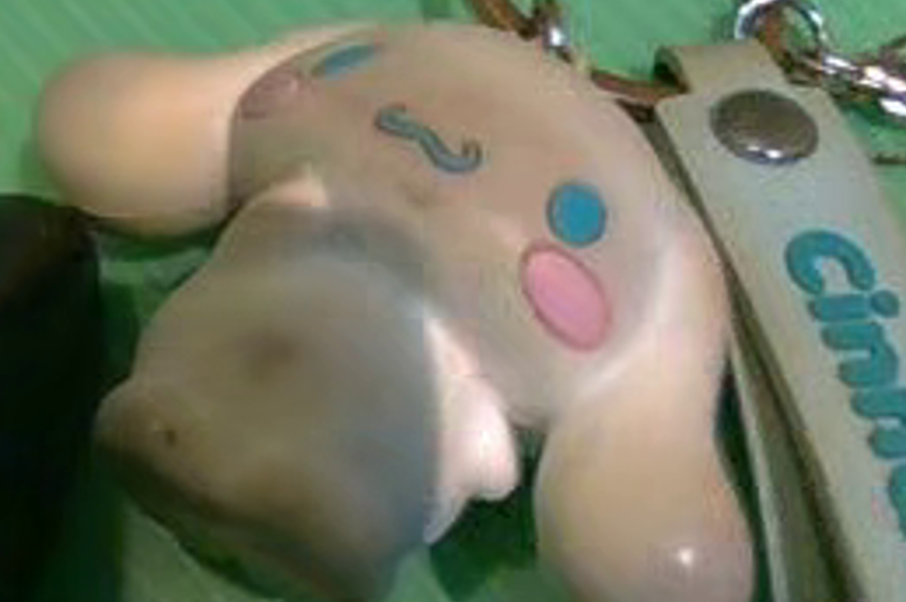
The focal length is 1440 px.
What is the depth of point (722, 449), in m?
0.089
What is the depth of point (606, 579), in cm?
8.1
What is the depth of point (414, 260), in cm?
8.7
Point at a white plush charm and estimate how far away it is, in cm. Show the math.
Location: (459, 271)
Edge pixels: (121, 385), (727, 323)
Size in pixels = √((727 - 121)² + (385 - 323)²) = 609 px
Actual size ≈ 3.8 cm
Depth = focal length · actual size / size in pixels = 1440 · 3.8 / 609 = 9.0 cm
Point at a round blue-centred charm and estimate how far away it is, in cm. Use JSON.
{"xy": [575, 204], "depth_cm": 9.0}
